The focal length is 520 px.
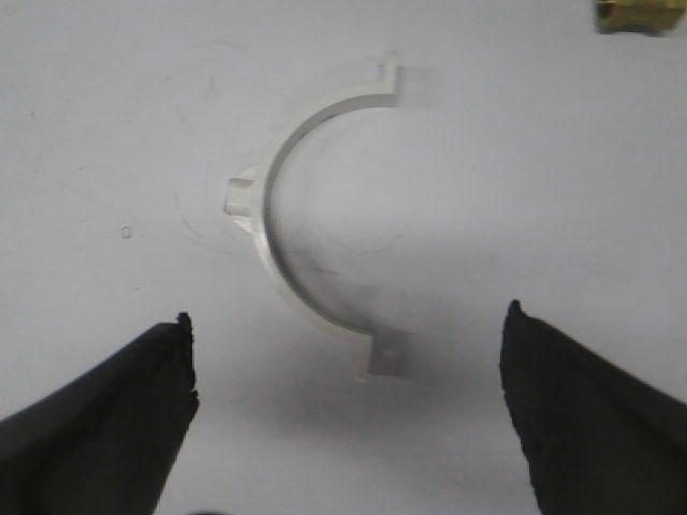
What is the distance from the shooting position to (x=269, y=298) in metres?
0.25

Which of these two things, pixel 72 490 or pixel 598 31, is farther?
pixel 598 31

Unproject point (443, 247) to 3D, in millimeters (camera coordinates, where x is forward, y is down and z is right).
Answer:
(257, 7, 49)

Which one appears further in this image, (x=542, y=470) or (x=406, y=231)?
(x=406, y=231)

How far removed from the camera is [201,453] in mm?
247

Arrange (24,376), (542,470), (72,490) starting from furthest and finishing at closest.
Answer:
(24,376)
(542,470)
(72,490)

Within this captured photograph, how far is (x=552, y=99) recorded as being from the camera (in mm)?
263

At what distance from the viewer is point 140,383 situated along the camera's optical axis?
9.1 centimetres

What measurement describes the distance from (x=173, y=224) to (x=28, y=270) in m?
0.07

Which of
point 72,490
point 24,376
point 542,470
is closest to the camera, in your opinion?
point 72,490

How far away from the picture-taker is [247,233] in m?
0.26

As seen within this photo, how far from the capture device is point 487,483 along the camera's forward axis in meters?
0.25

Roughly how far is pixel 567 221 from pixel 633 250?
0.114 feet

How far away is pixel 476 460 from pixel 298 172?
6.34 inches

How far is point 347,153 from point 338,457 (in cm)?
14.5

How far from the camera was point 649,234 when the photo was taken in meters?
0.26

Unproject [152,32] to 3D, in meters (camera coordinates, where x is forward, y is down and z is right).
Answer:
(0.264, -0.100, -0.095)

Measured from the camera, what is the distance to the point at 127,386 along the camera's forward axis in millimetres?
87

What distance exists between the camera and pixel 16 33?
0.26 m

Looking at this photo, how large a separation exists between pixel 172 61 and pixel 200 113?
0.03 metres

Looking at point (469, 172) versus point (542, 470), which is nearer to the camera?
point (542, 470)

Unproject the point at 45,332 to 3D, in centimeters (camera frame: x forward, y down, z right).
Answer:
(25.1, 4.7, -14.1)

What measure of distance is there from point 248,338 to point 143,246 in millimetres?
68
